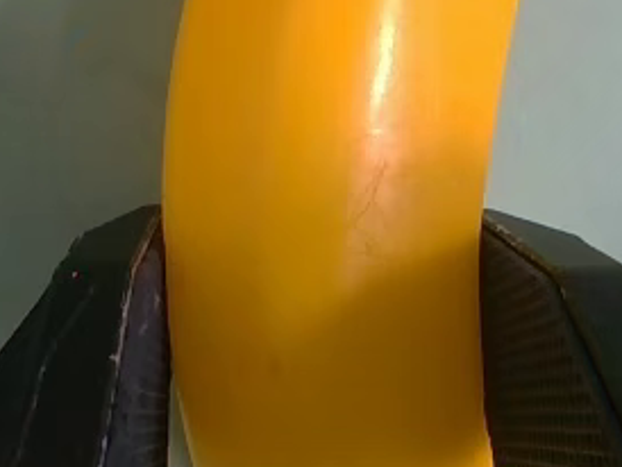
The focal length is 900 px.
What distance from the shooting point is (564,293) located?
0.08 metres

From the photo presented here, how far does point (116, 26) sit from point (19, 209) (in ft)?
0.08

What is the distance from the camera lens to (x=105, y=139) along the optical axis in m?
0.10

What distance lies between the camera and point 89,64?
0.334 ft

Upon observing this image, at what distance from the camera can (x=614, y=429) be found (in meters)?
0.07

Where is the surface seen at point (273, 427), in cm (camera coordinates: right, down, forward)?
(-0.4, 1.9, 8.8)

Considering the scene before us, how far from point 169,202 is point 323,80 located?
2.1cm

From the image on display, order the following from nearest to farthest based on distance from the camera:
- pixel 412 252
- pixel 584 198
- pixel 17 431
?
pixel 17 431 → pixel 412 252 → pixel 584 198

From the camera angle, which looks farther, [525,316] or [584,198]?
[584,198]

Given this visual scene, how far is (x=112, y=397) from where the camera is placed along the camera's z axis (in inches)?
2.67

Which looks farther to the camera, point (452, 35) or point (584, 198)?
point (584, 198)

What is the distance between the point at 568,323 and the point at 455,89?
2.7 centimetres

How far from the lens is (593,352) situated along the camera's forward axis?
7.2cm

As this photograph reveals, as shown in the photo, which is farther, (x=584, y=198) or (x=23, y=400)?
(x=584, y=198)

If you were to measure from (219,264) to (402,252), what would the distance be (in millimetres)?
18

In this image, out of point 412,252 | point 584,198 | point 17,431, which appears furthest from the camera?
point 584,198

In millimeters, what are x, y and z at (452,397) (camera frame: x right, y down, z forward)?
(14, 16, 93)

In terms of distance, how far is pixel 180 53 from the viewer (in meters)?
0.09

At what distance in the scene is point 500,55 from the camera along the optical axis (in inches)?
3.92

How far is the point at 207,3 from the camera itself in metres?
0.09

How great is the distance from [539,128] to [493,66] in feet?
0.12

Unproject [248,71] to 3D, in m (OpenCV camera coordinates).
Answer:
(-0.006, -0.016, 0.085)
